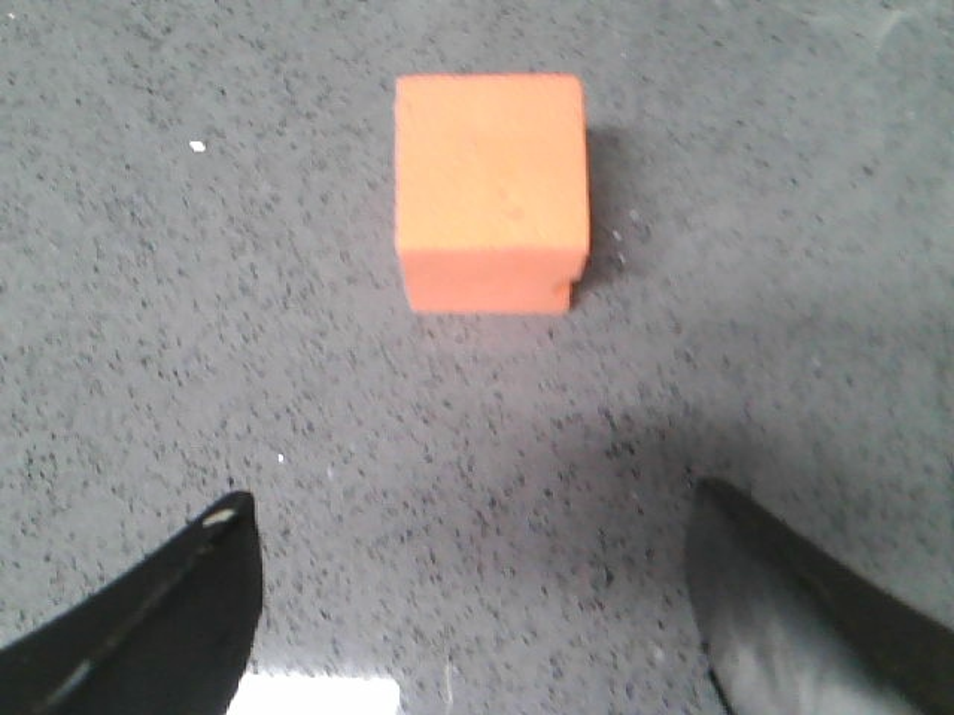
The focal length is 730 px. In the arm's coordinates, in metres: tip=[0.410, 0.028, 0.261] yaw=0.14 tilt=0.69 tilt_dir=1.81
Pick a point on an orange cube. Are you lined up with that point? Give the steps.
Orange cube: at (492, 215)
Going straight down, the gripper lands at: (516, 563)
Offset right in the picture ≈ -0.002 m
Offset up in the picture ≈ 0.096 m
Picture right, in the arm's axes = (cos(yaw), sin(yaw)) = (cos(0.14), sin(0.14)) = (0.990, 0.140)
Picture up, in the arm's axes = (-sin(yaw), cos(yaw)) = (-0.140, 0.990)
Move = offset right · picture right + offset up · picture up = -0.002 · (0.990, 0.140) + 0.096 · (-0.140, 0.990) = (-0.015, 0.095) m
New position = tip + move = (0.410, 0.028) + (-0.015, 0.095) = (0.395, 0.123) m
Length of the move = √((-0.015)² + 0.095²) = 0.096 m
Lined up (within 0.02 m)? 0.096 ≥ 0.02, so no
